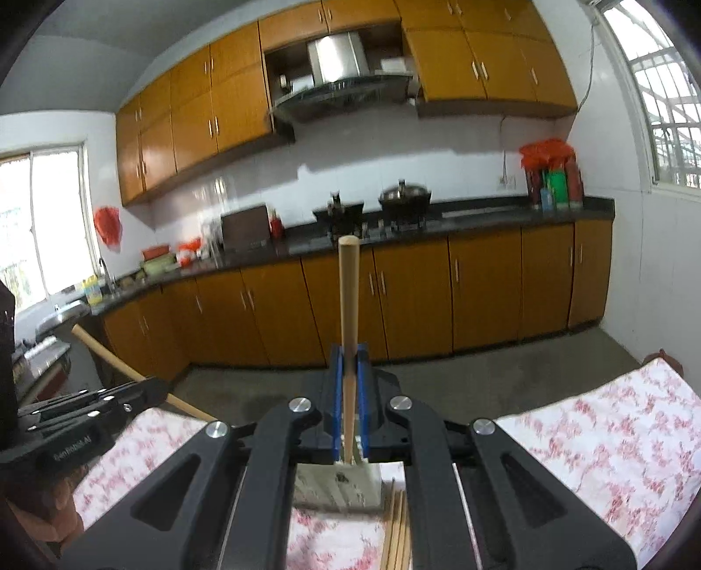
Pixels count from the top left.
- closer to viewer the spot at <407, 336> vs the holder seen at <333, 487>: The holder seen at <333, 487>.
- nearest pick (the spot at <226, 321>, the spot at <140, 216>): The spot at <226, 321>.
- closer: the spot at <409, 241> or the spot at <258, 216>: The spot at <409, 241>.
- d(the spot at <134, 182>, the holder seen at <333, 487>): 2.52 m.
- camera depth of the spot at <485, 219>: 1.37 m.
- depth reading for the spot at <134, 182>: 1.61 m.
- est. distance the spot at <409, 241> to the spot at <407, 336>: 0.53 m.
- line length the spot at <226, 321> to the spot at <258, 216>: 0.81 m.
